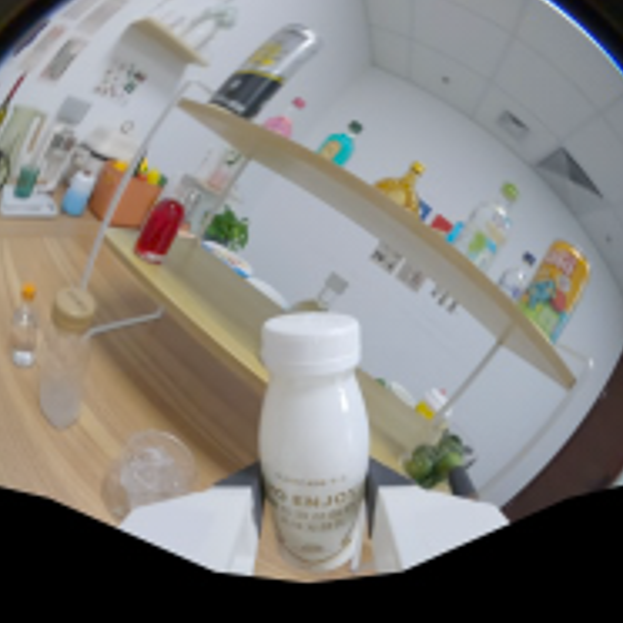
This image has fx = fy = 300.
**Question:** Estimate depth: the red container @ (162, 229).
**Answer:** About 10.2 inches

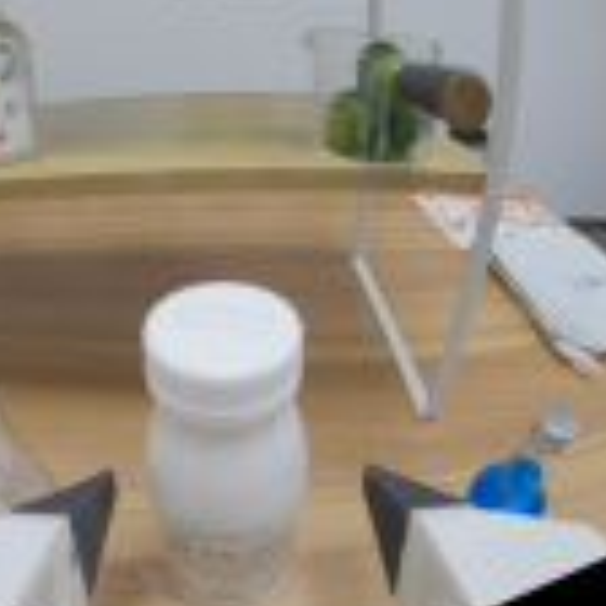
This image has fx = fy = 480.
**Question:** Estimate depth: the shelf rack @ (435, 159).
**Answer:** About 8.1 inches

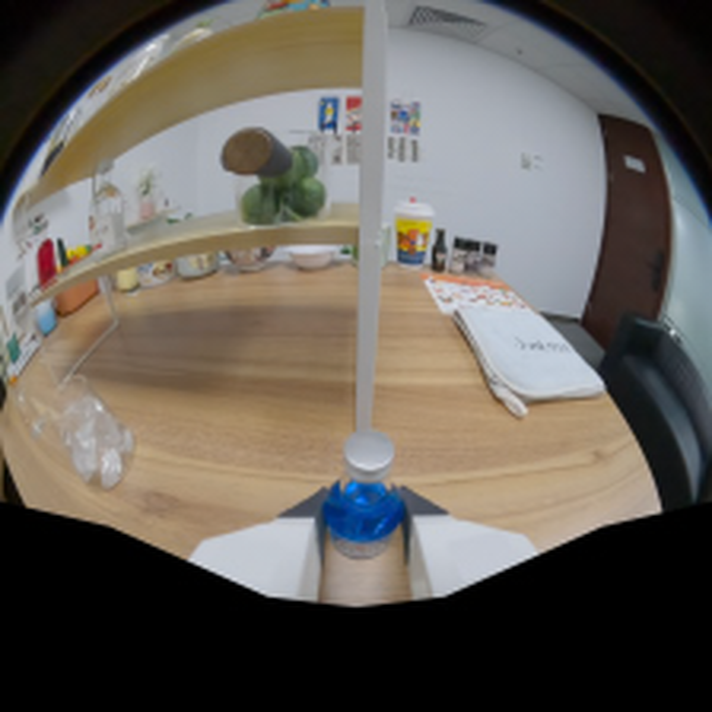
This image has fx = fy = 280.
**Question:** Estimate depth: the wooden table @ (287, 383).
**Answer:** About 10.7 inches

